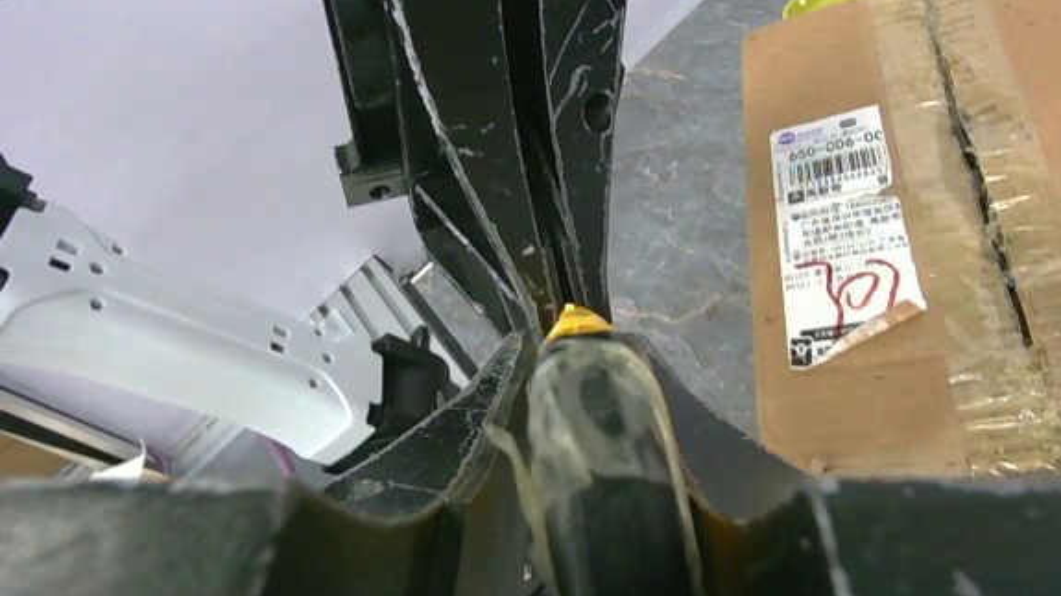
Operator: Determine the distance from the box at (x=965, y=190) to the label at (x=846, y=261). (Unit: cm) Format: JSON
Robot: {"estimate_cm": 5.5}
Operator: depth of the label at (x=846, y=261)
(Unit: cm) Format: JSON
Robot: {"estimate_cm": 29.0}
Operator: will need to grip the label at (x=846, y=261), how wide is it
(Unit: cm) Format: JSON
Robot: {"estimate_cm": 5.0}
Operator: How far is the box at (x=965, y=190) from me, looking through this camera? (Unit: cm) Format: JSON
Robot: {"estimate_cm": 28.6}
